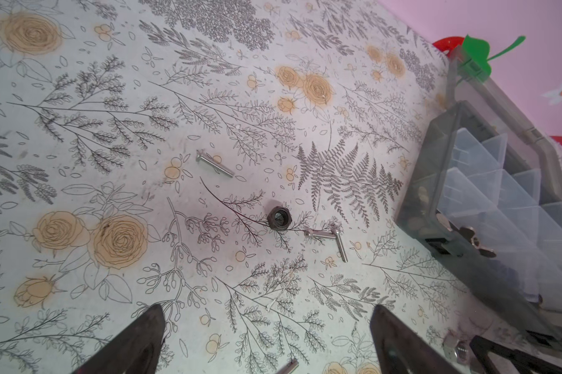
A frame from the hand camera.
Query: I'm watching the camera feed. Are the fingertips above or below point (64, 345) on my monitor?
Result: above
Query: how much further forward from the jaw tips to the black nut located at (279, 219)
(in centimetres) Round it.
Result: about 12 centimetres
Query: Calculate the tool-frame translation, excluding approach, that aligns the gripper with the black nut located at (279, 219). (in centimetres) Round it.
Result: right 1 centimetre, down 3 centimetres
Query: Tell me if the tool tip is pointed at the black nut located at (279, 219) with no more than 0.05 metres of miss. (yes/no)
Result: yes
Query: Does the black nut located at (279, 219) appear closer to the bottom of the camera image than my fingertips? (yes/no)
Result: no
